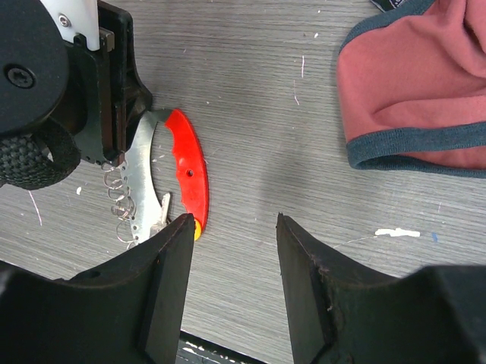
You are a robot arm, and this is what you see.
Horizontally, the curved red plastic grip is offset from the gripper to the left.
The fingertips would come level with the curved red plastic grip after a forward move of 102 mm.
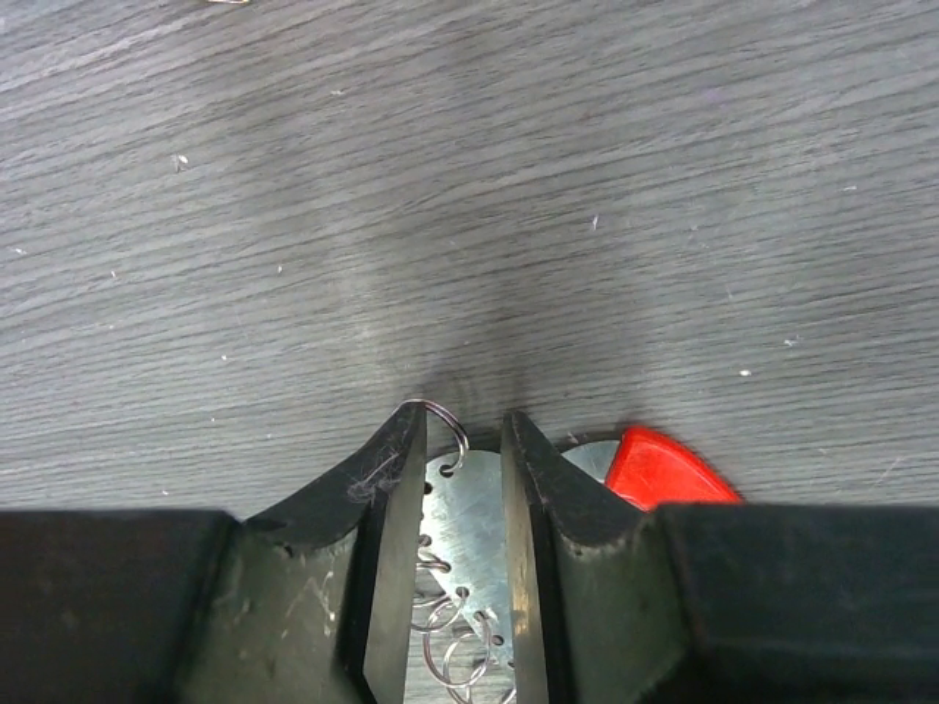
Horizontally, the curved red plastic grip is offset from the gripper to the right.
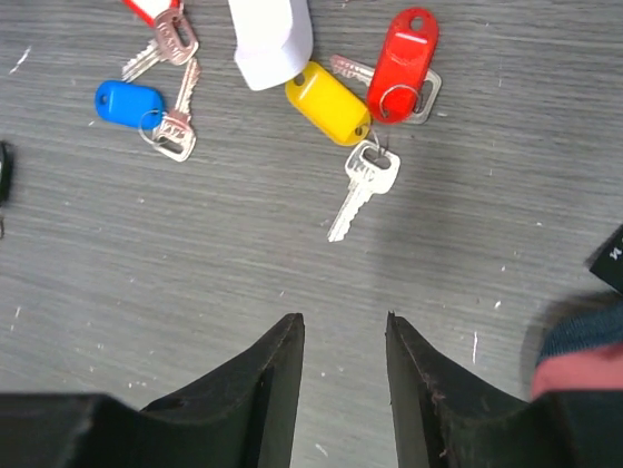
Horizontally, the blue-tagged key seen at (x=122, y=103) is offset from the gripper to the left.
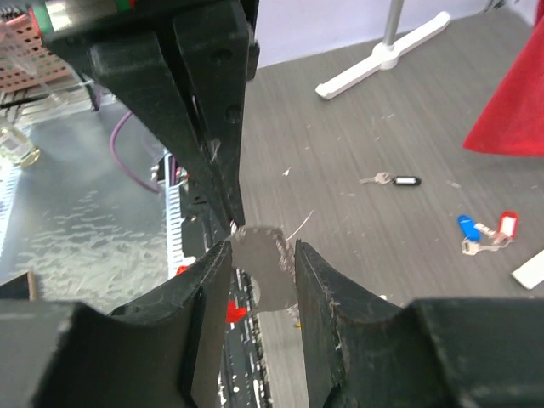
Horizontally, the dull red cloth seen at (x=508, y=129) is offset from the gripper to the right.
